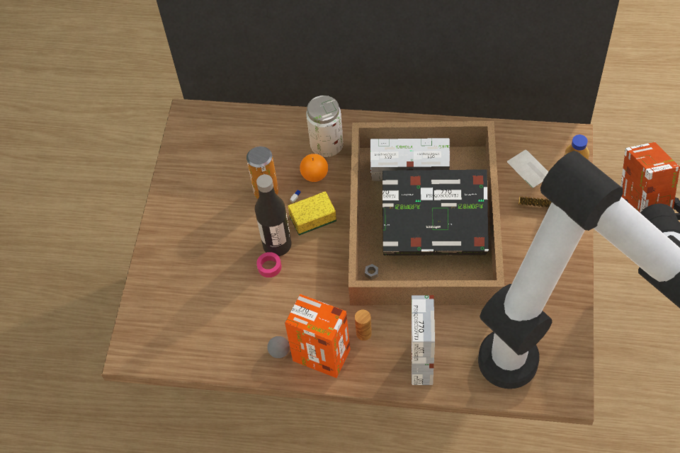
Of the jar seen at (324,126) and the box seen at (318,335), the shallower in depth is the box.
Measured point to point, the jar seen at (324,126) and the spot at pixel (335,173) are 0.12 m apart.
Relative to the camera, the spot at pixel (528,350) sits at a depth of 1.91 m.
The distance of the cylinder seen at (363,325) from the box seen at (318,335) is about 0.14 m.
The photo places the cylinder seen at (363,325) at a depth of 2.04 m.
